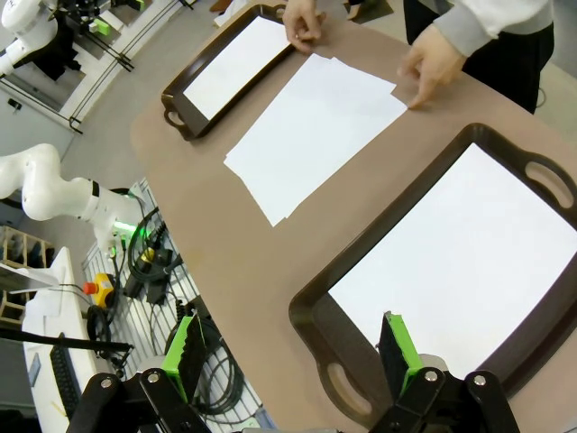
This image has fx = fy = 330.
Q: When you look at this picture and think about how far things are from the camera, which would you say is nearer, the point at 165,31 or the point at 110,225? Reply in plain English.
A: The point at 110,225 is closest.
Q: i need the depth for the point at 253,403
(Unit: meters) Reply in plain English.
A: 0.594 meters, roughly.
Q: Do you think the point at 318,339 or the point at 479,250 is closer to the camera? Reply in plain English.
A: The point at 479,250 sits closer.
